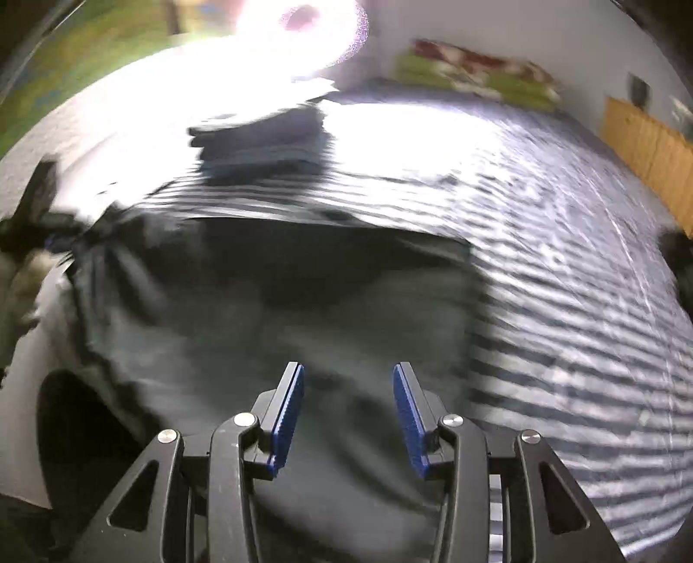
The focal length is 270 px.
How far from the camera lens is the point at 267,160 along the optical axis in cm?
38.6

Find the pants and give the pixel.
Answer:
[269,312]

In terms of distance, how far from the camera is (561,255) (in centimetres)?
21.7

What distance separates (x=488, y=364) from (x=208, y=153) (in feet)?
1.691

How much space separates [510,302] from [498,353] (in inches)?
2.05

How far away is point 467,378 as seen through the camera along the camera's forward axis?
163 mm

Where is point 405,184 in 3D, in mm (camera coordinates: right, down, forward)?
(78, -143, 321)

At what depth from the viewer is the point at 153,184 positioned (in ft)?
1.674

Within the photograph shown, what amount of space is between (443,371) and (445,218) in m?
0.175

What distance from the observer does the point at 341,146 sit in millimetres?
433

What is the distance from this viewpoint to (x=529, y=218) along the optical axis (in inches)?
10.16

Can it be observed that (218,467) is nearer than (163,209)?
Yes

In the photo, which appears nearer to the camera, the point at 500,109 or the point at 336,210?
the point at 336,210

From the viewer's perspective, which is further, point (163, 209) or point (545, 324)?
point (163, 209)

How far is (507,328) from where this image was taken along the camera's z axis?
0.181 metres

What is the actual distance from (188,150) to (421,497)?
908mm

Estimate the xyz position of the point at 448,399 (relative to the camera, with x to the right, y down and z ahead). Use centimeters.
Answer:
(6.8, 7.0, 15.5)

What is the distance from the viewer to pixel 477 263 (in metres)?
0.225
